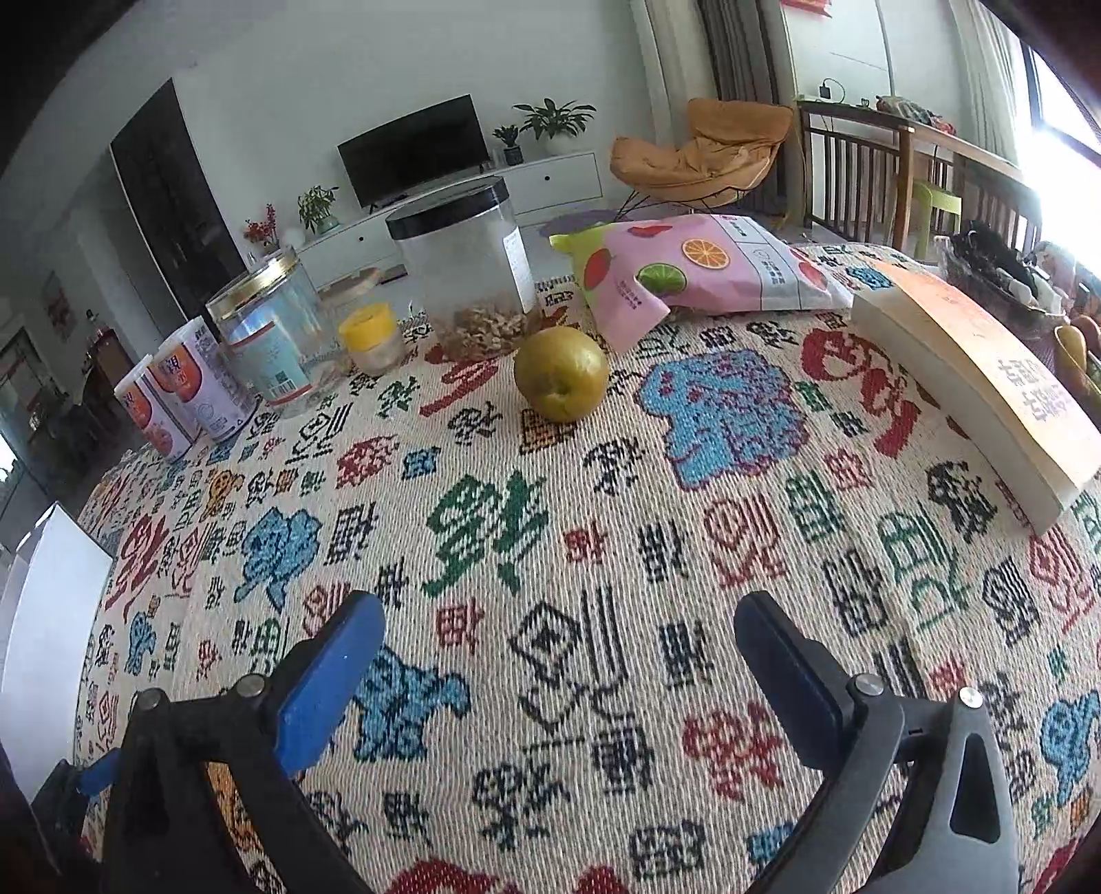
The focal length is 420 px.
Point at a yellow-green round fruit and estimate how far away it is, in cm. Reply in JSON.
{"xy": [559, 371], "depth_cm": 19.9}
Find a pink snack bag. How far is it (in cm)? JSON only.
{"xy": [705, 262], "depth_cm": 23.5}
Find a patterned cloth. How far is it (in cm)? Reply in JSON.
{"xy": [559, 718], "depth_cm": 12.9}
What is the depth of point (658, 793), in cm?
10.4
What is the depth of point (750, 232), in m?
0.25
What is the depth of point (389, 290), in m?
2.04
